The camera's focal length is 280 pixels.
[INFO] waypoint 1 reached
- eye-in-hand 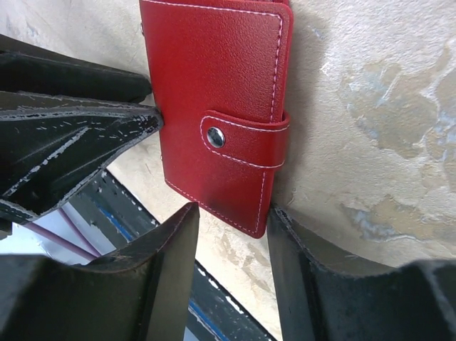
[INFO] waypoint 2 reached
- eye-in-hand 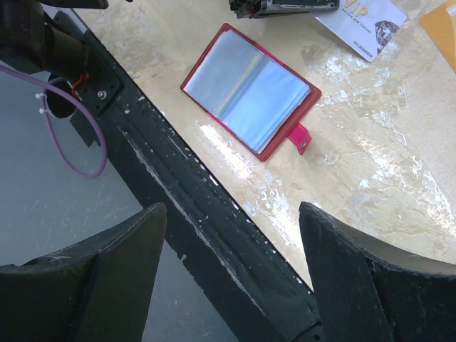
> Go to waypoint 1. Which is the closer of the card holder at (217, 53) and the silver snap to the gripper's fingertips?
the silver snap
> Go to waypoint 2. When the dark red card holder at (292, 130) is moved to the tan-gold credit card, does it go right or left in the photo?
right
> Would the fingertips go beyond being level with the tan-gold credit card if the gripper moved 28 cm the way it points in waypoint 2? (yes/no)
yes
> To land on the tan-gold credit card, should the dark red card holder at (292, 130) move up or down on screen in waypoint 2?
up
